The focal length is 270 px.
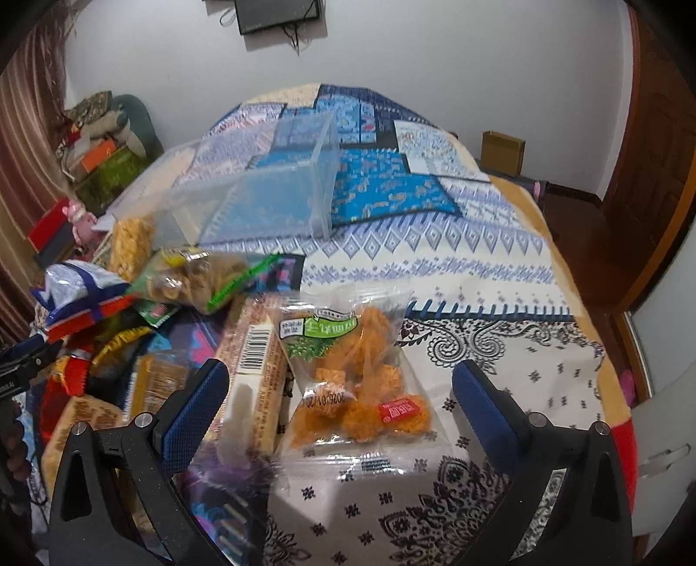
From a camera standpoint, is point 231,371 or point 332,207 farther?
point 332,207

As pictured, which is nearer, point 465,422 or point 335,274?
point 465,422

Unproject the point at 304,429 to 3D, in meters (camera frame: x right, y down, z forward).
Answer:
(-0.017, 0.065, 0.112)

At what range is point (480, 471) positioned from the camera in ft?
0.302

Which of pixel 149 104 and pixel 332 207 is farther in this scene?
pixel 149 104

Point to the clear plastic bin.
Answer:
(260,196)

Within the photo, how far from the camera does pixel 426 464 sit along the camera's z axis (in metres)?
0.101

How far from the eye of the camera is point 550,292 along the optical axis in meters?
0.173

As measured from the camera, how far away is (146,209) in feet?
0.692

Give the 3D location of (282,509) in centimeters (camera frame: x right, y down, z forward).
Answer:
(-2.8, 10.5, 9.4)

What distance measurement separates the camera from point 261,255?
0.671ft

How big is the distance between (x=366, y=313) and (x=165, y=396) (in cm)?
12.0

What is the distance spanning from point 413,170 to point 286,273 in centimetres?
22.4

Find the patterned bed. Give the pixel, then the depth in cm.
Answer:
(500, 278), 18.1 cm

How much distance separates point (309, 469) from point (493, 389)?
9.0 centimetres

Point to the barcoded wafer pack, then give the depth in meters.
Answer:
(257, 370), 0.128 meters

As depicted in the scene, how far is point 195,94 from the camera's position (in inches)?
41.51

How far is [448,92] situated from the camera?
1.001 metres

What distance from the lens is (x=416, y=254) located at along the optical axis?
202 mm

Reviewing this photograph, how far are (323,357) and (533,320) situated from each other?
14.8 cm
